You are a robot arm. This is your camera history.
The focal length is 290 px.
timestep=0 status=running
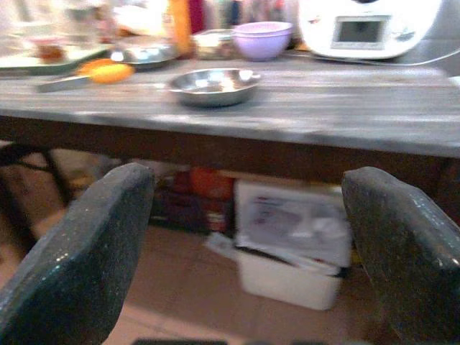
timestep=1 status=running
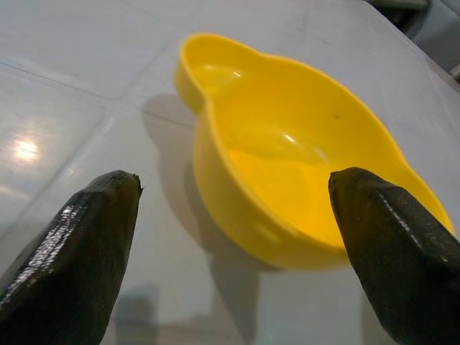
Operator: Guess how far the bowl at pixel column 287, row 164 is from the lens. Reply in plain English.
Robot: Around 19.2 centimetres.
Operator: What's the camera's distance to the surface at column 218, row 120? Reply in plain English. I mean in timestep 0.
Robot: The camera is 40.6 centimetres from the surface at column 218, row 120.
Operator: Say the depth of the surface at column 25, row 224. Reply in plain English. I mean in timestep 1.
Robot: 11.4 centimetres, roughly.
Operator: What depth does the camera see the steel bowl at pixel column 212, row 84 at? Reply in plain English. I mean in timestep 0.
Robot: Close to 51.5 centimetres.
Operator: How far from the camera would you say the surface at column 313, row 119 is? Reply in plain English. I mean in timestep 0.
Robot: The depth is 39.5 centimetres.
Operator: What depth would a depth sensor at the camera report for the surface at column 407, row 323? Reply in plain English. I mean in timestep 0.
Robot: Estimated at 6.8 centimetres.
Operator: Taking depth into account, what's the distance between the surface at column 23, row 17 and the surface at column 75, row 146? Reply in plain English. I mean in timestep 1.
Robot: approx 9.8 centimetres
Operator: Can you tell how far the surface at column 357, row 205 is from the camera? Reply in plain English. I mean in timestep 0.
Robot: It's roughly 9.2 centimetres from the lens.
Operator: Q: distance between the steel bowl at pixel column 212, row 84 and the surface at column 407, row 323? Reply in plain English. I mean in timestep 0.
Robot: Around 48.8 centimetres.
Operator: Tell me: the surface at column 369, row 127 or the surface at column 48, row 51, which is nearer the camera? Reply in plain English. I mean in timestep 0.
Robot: The surface at column 369, row 127, by the look of it.
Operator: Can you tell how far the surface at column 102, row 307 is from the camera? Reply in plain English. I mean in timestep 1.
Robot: About 7.2 centimetres from the camera.
